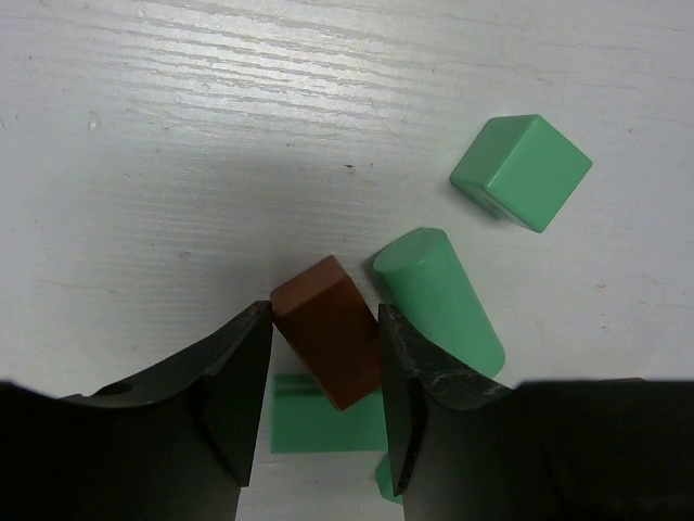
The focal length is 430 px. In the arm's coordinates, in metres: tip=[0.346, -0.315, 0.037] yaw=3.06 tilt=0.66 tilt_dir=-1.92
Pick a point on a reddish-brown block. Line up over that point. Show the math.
Reddish-brown block: at (328, 345)
Going straight down, the gripper lands at: (323, 312)
Offset right in the image ≈ 0.001 m
Offset up in the image ≈ -0.010 m
Image right, in the arm's axes = (cos(yaw), sin(yaw)) = (cos(3.06), sin(3.06)) = (-0.997, 0.082)
Image up, in the arm's axes = (-sin(yaw), cos(yaw)) = (-0.082, -0.997)
Move = offset right * image right + offset up * image up = 0.001 * (-0.997, 0.082) + (-0.010) * (-0.082, -0.997) = (0.000, 0.010) m
Goal = tip + move = (0.346, -0.315) + (0.000, 0.010) = (0.346, -0.305) m
Distance to move = sqrt(0.000^2 + 0.010^2) = 0.010 m
Lined up to begin with (within 0.02 m)? 0.010 < 0.02, so yes
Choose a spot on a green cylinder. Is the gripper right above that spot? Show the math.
Green cylinder: at (442, 299)
Going straight down, the gripper lands at: (323, 312)
Offset right in the image ≈ 0.043 m
Offset up in the image ≈ 0.003 m
Image right, in the arm's axes = (cos(yaw), sin(yaw)) = (cos(3.06), sin(3.06)) = (-0.997, 0.082)
Image up, in the arm's axes = (-sin(yaw), cos(yaw)) = (-0.082, -0.997)
Move = offset right * image right + offset up * image up = 0.043 * (-0.997, 0.082) + 0.003 * (-0.082, -0.997) = (-0.043, 0.001) m
Goal = tip + move = (0.346, -0.315) + (-0.043, 0.001) = (0.303, -0.314) m
Distance to move = sqrt((-0.043)^2 + 0.001^2) = 0.043 m
Lined up (within 0.02 m)? 0.043 >= 0.02, so no
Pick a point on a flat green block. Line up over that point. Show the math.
Flat green block: at (315, 430)
Going straight down, the gripper lands at: (323, 312)
Offset right in the image ≈ -0.002 m
Offset up in the image ≈ -0.055 m
Image right, in the arm's axes = (cos(yaw), sin(yaw)) = (cos(3.06), sin(3.06)) = (-0.997, 0.082)
Image up, in the arm's axes = (-sin(yaw), cos(yaw)) = (-0.082, -0.997)
Move = offset right * image right + offset up * image up = -0.002 * (-0.997, 0.082) + (-0.055) * (-0.082, -0.997) = (0.007, 0.055) m
Goal = tip + move = (0.346, -0.315) + (0.007, 0.055) = (0.353, -0.260) m
Distance to move = sqrt(0.007^2 + 0.055^2) = 0.055 m
Lined up to begin with (within 0.02 m)? 0.055 >= 0.02, so no
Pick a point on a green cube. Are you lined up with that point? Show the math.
Green cube: at (523, 172)
Going straight down, the gripper lands at: (323, 312)
Offset right in the image ≈ 0.065 m
Offset up in the image ≈ 0.047 m
Image right, in the arm's axes = (cos(yaw), sin(yaw)) = (cos(3.06), sin(3.06)) = (-0.997, 0.082)
Image up, in the arm's axes = (-sin(yaw), cos(yaw)) = (-0.082, -0.997)
Move = offset right * image right + offset up * image up = 0.065 * (-0.997, 0.082) + 0.047 * (-0.082, -0.997) = (-0.069, -0.042) m
Goal = tip + move = (0.346, -0.315) + (-0.069, -0.042) = (0.277, -0.357) m
Distance to move = sqrt((-0.069)^2 + (-0.042)^2) = 0.081 m
Lined up (within 0.02 m)? 0.081 >= 0.02, so no
